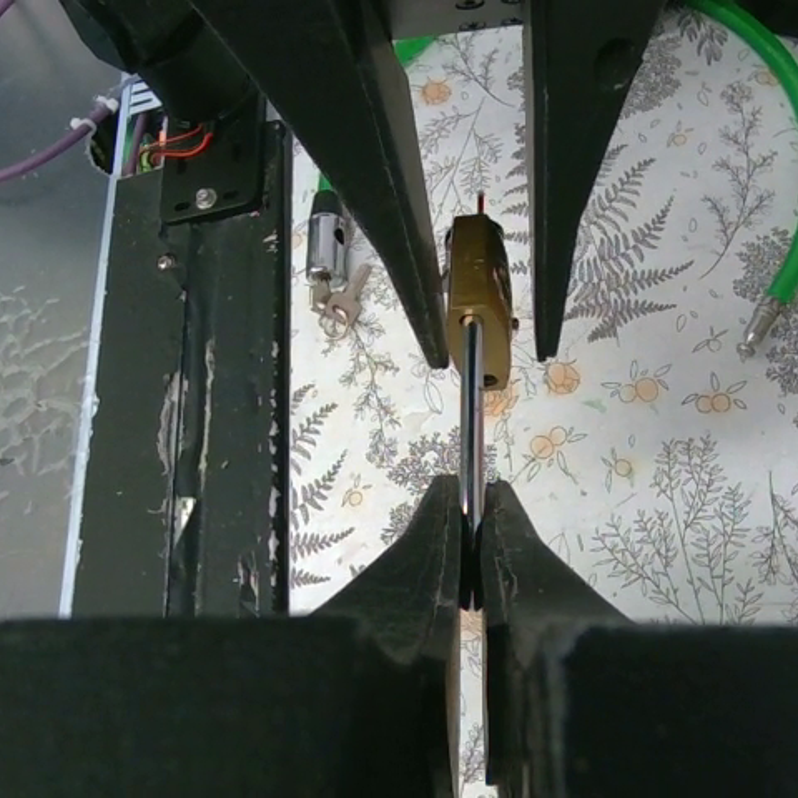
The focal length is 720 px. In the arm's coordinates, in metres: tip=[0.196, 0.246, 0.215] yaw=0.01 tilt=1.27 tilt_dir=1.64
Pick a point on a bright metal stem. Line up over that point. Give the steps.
Bright metal stem: at (469, 474)
Spot straight below the gripper: (572, 608)
Offset right in the image ~ 0.004 m
Offset up in the image ~ -0.001 m
Image right, in the arm's axes = (cos(yaw), sin(yaw)) = (cos(0.01), sin(0.01)) = (1.000, 0.010)
Image up, in the arm's axes = (-sin(yaw), cos(yaw)) = (-0.010, 1.000)
Move = offset right * image right + offset up * image up = 0.004 * (1.000, 0.010) + (-0.001) * (-0.010, 1.000) = (0.004, -0.001) m
Target = tip + move = (0.196, 0.246) + (0.004, -0.001) = (0.200, 0.245) m
Length of the move = sqrt(0.004**2 + (-0.001)**2) = 0.004 m
Lined up to begin with (within 0.02 m)? 0.004 < 0.02, so yes
